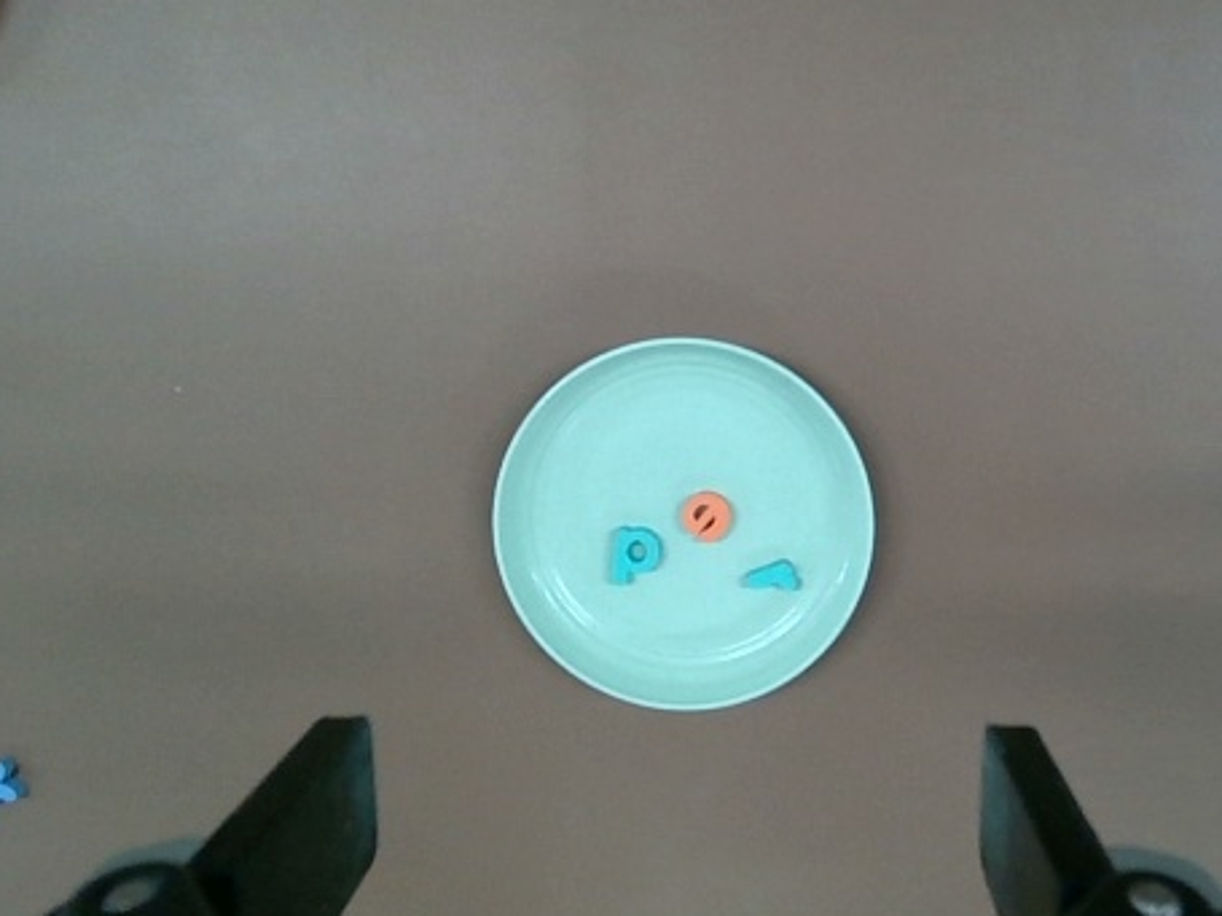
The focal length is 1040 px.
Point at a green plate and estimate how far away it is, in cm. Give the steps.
Pixel: (662, 420)
Opposite edges: (495, 523), (871, 523)
Span in pixels = 871 − 495 = 376 px
Actual span ≈ 19.7 cm
Distance from the camera = focal length × actual span ÷ span in pixels = 1040 × 19.7 ÷ 376 = 54.5 cm
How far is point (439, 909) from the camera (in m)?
0.597
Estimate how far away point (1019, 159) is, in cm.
53.9
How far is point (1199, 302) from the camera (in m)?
0.543
